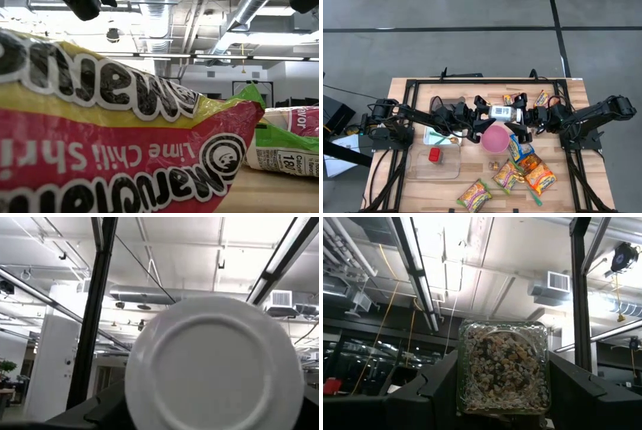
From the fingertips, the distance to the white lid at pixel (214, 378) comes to 5.0 cm.
